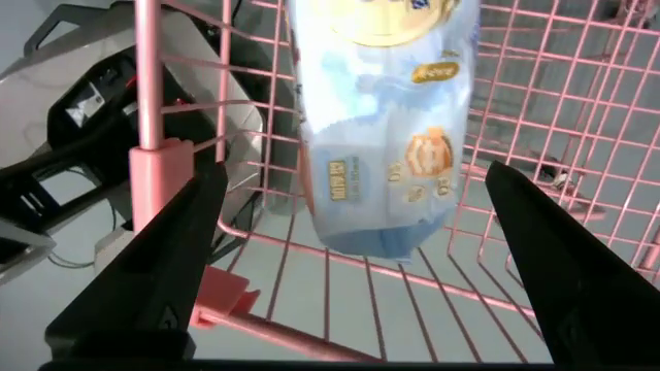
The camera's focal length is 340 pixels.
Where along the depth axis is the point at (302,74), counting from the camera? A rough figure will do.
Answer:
roughly 5 inches
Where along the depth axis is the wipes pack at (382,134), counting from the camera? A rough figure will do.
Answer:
roughly 5 inches
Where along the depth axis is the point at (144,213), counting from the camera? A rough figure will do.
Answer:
roughly 6 inches
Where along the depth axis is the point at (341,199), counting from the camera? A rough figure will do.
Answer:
roughly 6 inches
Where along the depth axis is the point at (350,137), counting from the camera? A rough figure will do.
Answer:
roughly 6 inches
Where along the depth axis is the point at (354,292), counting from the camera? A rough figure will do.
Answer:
roughly 39 inches
